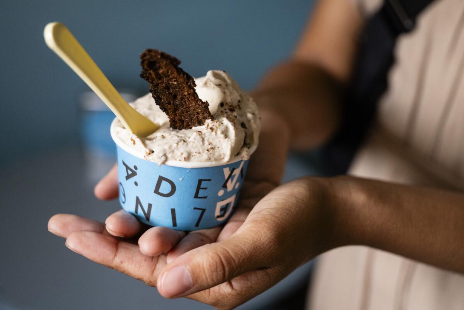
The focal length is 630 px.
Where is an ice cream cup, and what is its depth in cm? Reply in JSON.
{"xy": [179, 190], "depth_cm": 36.7}
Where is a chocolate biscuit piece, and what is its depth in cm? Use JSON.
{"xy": [173, 90], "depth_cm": 36.8}
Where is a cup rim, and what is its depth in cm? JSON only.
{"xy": [178, 163], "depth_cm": 35.2}
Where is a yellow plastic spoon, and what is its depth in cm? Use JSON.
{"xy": [95, 78], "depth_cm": 33.6}
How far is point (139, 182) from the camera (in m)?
0.37
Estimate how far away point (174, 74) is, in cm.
36.2
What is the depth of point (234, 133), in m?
0.36
